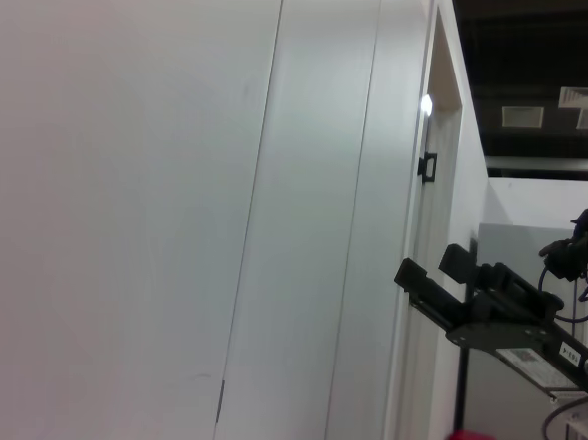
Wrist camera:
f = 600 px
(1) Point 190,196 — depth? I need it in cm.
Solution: Approximately 50 cm.
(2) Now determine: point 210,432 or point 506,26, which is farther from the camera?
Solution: Probably point 506,26.
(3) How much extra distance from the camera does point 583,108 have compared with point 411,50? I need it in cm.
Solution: Just about 357 cm.
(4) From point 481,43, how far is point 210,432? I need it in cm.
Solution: I'd say 447 cm.
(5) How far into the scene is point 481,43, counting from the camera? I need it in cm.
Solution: Depth: 452 cm.
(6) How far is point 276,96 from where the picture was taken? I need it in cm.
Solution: Point 276,96 sits about 62 cm away.
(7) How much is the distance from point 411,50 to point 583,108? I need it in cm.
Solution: Around 412 cm, point to point.
